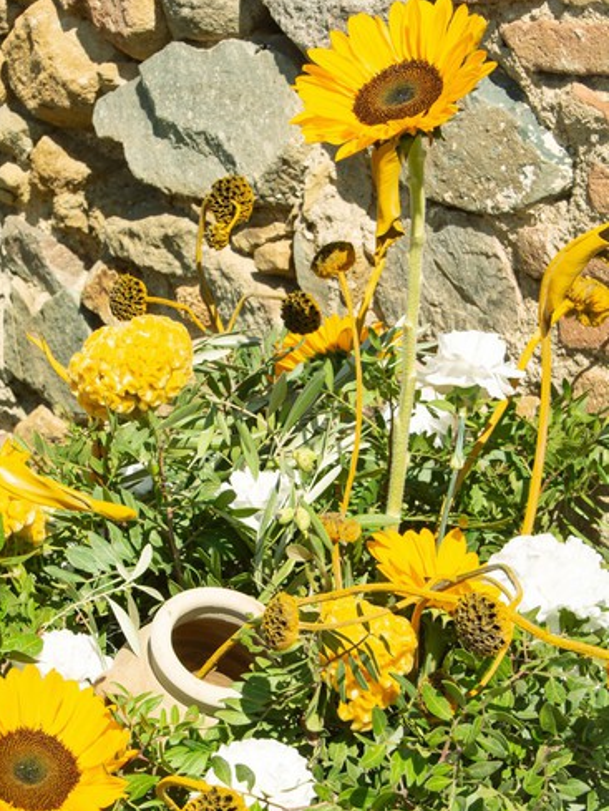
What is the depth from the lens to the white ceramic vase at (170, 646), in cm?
116.9
